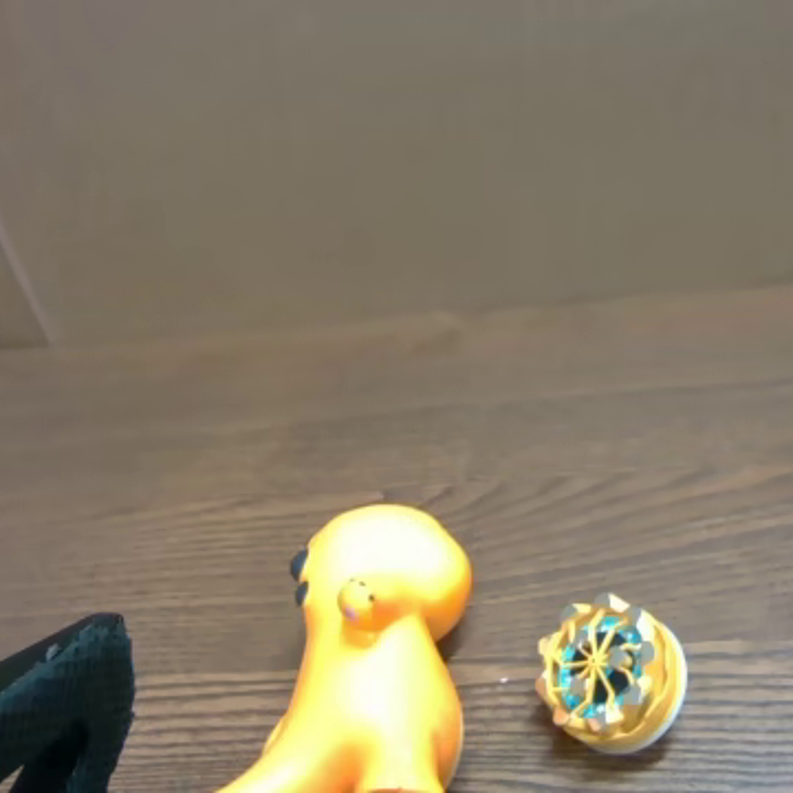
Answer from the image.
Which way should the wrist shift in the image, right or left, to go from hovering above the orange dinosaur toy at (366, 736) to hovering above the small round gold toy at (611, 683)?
right
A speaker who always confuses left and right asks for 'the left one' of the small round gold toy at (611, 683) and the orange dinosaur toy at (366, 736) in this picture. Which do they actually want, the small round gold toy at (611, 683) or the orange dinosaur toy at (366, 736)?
the small round gold toy
